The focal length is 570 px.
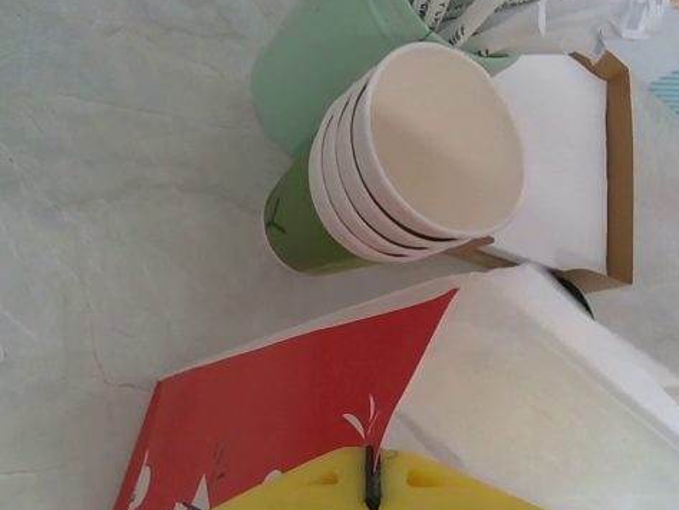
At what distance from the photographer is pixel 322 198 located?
0.263 m

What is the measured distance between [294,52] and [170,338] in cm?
17.6

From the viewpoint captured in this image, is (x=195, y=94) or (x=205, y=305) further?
(x=195, y=94)

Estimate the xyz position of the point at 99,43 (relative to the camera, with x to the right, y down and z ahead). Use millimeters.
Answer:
(-140, -123, 339)

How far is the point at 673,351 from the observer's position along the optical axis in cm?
53.8

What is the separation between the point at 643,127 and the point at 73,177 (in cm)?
56.0

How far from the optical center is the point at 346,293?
379mm

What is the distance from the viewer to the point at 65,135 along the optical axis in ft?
1.045

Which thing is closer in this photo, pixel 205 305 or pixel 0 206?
pixel 0 206

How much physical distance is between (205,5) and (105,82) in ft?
0.297

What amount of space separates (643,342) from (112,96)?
49.3 cm

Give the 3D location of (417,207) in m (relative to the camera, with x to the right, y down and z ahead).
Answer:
(0.033, -0.020, 0.239)

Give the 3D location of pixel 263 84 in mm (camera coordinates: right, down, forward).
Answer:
(-48, -108, 363)

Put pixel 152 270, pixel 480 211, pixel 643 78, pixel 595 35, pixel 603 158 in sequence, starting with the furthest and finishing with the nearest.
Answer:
pixel 643 78 > pixel 603 158 > pixel 152 270 > pixel 480 211 > pixel 595 35

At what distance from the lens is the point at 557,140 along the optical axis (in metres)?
0.459

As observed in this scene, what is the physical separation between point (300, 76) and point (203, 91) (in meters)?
0.074

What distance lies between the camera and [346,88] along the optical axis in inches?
11.91

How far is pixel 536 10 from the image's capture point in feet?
0.684

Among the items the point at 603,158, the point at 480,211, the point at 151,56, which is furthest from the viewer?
the point at 603,158

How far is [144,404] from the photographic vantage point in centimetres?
30.6

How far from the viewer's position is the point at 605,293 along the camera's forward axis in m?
0.507

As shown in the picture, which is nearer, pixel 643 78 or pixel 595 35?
pixel 595 35
